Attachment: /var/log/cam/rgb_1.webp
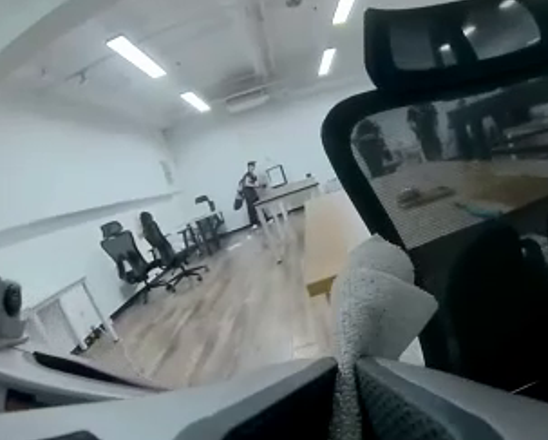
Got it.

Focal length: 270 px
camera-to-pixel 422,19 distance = 0.32 m.
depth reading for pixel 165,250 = 3.72 m.
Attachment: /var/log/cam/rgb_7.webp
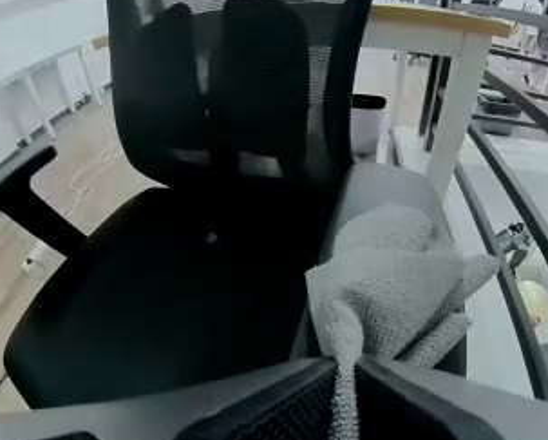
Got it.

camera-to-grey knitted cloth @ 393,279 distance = 0.11 m.
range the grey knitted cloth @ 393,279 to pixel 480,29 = 0.46 m.
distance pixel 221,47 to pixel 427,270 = 0.39 m.
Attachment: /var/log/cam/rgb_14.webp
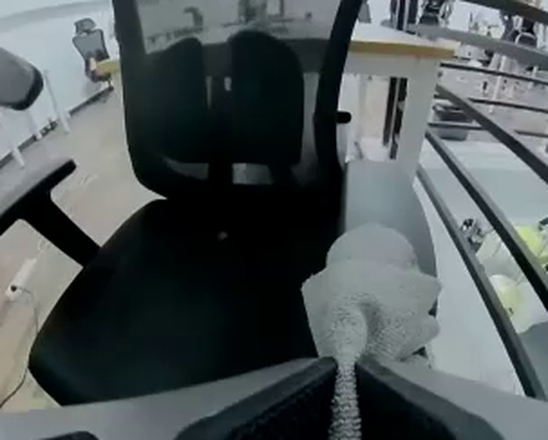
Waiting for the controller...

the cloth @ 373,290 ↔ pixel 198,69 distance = 0.50 m.
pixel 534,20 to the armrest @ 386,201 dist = 1.71 m.
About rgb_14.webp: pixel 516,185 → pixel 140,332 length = 1.87 m.
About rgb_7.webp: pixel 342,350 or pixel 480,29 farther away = Pixel 480,29.
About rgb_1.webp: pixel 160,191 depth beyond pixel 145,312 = 2.16 m.
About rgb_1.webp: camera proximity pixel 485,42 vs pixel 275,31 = Pixel 485,42.
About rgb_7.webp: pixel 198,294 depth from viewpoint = 0.38 m.
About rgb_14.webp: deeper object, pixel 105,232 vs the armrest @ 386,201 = Pixel 105,232.
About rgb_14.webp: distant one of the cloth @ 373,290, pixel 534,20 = Pixel 534,20.
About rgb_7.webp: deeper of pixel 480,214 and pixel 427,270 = Pixel 480,214.
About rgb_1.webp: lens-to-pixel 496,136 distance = 0.29 m.
